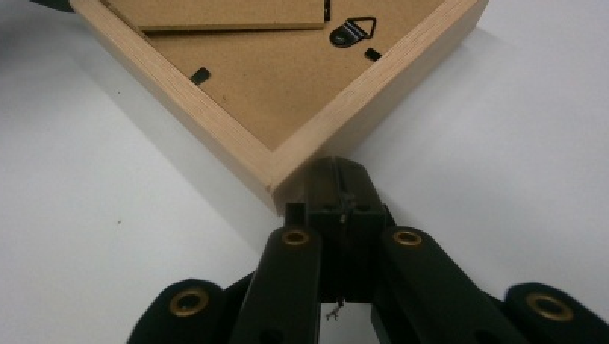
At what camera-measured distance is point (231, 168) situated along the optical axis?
120 mm

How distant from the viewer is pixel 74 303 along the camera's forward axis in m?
0.107

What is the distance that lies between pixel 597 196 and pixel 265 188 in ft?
0.385

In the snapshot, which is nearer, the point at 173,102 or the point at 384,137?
the point at 173,102

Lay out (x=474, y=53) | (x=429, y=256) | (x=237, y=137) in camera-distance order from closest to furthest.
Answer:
(x=429, y=256) < (x=237, y=137) < (x=474, y=53)

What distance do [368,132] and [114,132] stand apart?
0.345 feet

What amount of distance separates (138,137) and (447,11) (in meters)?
0.129

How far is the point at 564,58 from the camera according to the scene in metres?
0.146

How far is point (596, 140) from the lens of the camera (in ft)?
0.418

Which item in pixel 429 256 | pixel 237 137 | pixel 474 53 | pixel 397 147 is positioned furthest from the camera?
pixel 474 53

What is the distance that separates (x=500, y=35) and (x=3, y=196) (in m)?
0.222

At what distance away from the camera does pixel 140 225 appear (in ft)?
0.387

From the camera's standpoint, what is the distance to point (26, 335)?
103 mm

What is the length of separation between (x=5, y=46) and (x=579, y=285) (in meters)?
0.262

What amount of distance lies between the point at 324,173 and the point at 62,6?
13.5 cm

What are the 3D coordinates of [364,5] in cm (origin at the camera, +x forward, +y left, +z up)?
(12.7, -2.3, 6.4)

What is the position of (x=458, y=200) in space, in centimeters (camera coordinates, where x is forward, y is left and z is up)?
(11.8, -5.5, -1.0)

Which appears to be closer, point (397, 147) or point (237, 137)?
point (237, 137)

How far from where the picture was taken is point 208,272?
110mm

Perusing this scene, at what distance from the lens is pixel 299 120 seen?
0.104 meters

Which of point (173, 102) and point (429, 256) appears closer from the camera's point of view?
point (429, 256)

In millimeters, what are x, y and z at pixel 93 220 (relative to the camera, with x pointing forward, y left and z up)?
(119, 78, -18)

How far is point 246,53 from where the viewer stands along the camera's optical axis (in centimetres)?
11.8
